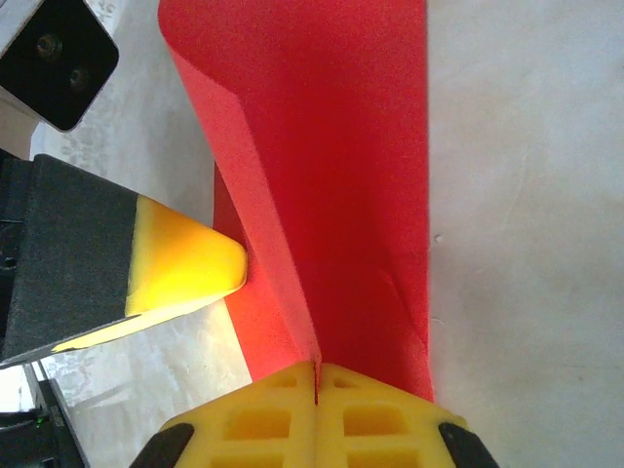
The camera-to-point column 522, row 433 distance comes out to 7 centimeters.
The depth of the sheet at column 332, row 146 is 10 centimeters.
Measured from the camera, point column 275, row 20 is 11 centimeters away.
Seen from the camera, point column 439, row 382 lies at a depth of 8 centimeters.
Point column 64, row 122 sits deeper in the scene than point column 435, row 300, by 7 centimeters.
